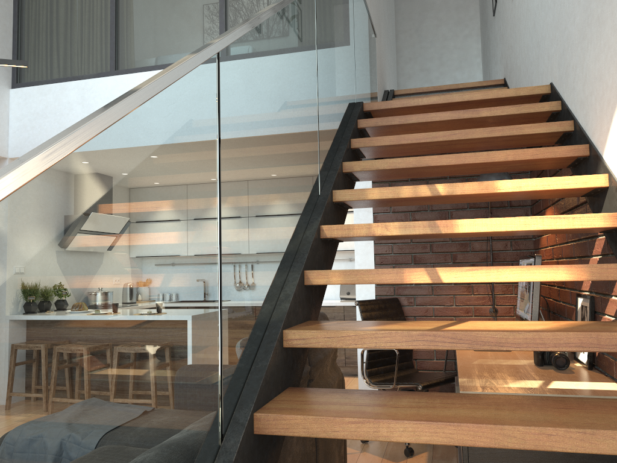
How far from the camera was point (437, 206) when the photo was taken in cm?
423

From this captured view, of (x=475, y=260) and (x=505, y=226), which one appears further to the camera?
(x=475, y=260)

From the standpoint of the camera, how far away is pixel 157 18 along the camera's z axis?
504 centimetres

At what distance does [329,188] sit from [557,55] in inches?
63.3

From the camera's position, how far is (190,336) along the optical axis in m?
1.10

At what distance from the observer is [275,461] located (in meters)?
1.46

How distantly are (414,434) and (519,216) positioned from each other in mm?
3212

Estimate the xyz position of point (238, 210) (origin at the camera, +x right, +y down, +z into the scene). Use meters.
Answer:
(-0.18, -0.06, 1.39)

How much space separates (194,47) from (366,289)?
2.70 m

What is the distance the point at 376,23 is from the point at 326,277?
401cm

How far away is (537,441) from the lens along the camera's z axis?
1.15m

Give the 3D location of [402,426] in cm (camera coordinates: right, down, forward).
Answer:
(21, 45, 122)

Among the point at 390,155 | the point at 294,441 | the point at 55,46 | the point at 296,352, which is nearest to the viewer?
the point at 296,352

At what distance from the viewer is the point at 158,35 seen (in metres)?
5.02

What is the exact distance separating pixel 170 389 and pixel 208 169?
490 millimetres

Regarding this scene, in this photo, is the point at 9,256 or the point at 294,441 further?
the point at 294,441

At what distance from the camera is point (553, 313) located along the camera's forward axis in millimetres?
3371

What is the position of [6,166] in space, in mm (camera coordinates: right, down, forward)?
(-381, -82, 676)

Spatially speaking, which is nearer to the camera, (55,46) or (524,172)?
(524,172)

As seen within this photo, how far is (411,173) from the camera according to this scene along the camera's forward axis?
2661 millimetres

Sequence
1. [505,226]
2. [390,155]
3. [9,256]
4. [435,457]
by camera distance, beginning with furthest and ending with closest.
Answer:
[435,457], [390,155], [505,226], [9,256]

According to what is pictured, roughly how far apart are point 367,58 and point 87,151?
350 centimetres

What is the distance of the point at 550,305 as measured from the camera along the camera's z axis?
3.46 m
